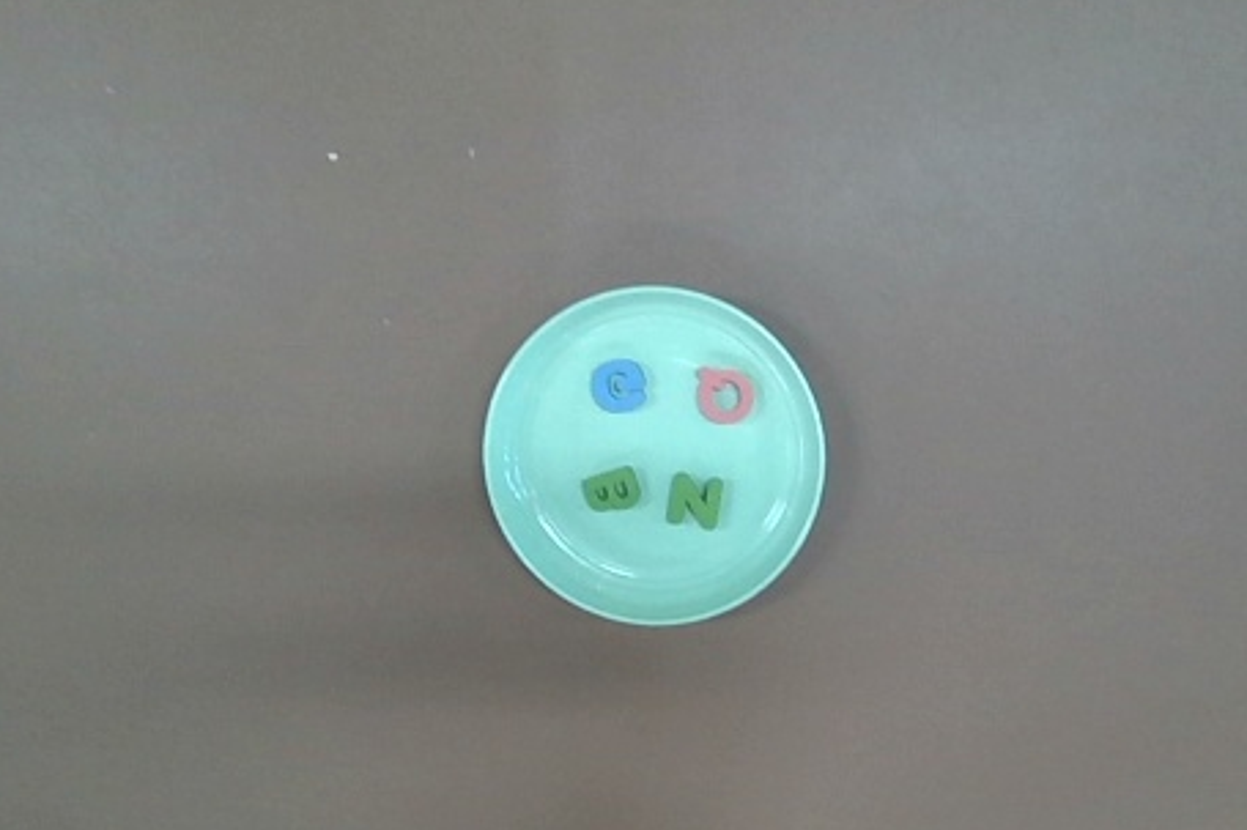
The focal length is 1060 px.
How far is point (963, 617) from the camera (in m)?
0.652
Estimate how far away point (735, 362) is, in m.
0.619
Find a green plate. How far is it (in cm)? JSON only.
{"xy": [656, 431], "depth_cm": 63.1}
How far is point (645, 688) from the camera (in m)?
0.670
